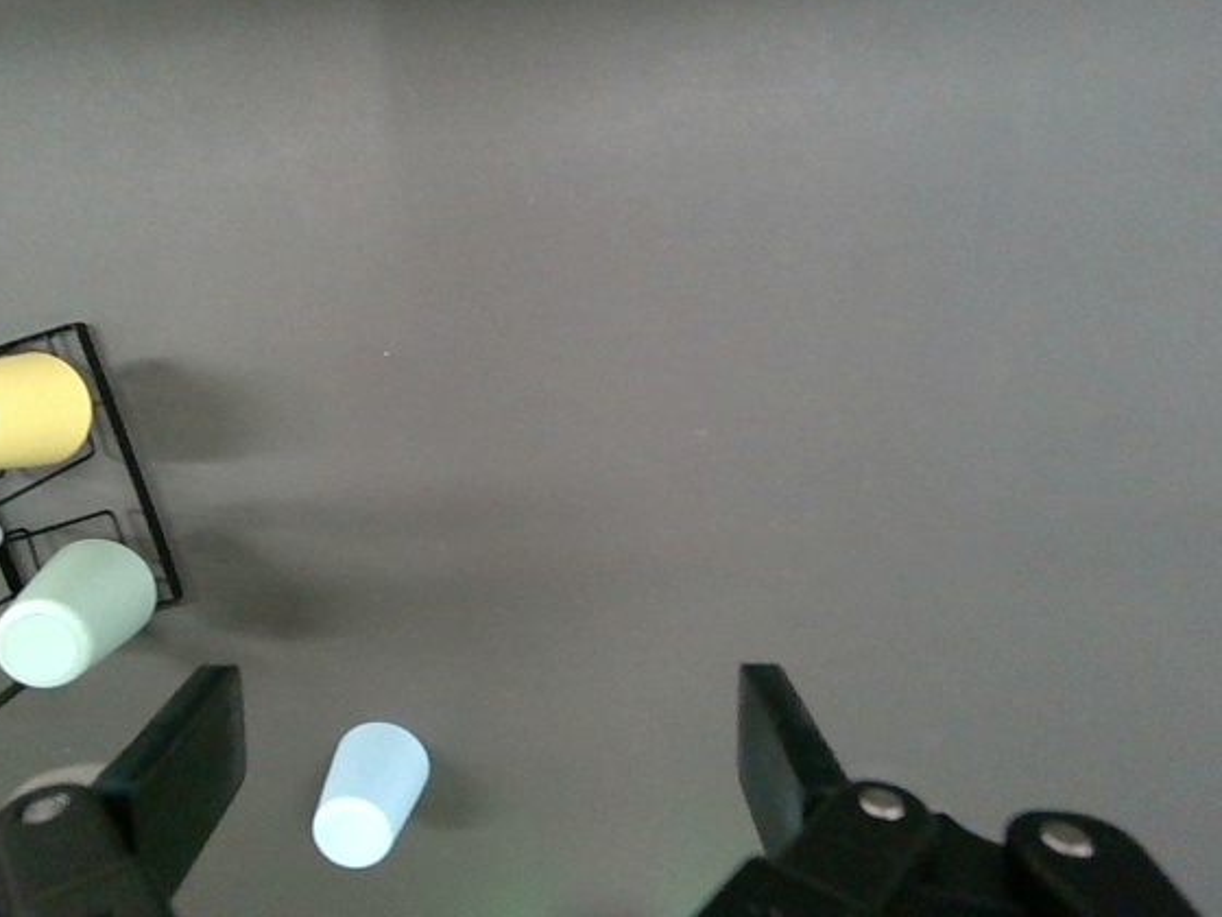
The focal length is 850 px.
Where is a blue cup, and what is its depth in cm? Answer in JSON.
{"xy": [372, 793], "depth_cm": 59.2}
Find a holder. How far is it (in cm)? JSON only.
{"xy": [125, 455], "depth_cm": 63.1}
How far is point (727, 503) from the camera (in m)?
0.604
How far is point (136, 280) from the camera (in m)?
0.605
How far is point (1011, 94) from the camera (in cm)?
53.8
